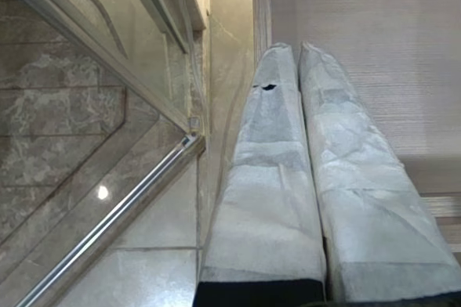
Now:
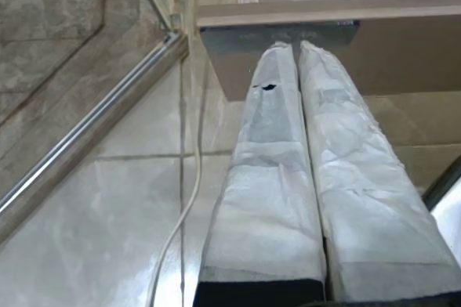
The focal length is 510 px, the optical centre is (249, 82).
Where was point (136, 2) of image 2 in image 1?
[156, 101]
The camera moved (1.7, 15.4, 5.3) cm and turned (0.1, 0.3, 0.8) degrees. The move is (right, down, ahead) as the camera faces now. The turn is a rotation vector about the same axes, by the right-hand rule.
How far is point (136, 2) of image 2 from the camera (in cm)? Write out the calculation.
In image 1: (156, 101)
Lens distortion: small
Corrected for the turn = (156, 101) rotated by (-0.1, -0.3, -0.8) degrees = (154, 103)
Disparity in y = 103 - 2 = 101 px
Pixels from centre = 103 - 82 = 21 px
Depth = (focal length * move down - pixels from centre * move ahead) / disparity = (510 * 15.4 - 21 * 5.3) / 101 = (7854 - 111.3) / 101 = 7742.7 / 101 = 76.7 cm
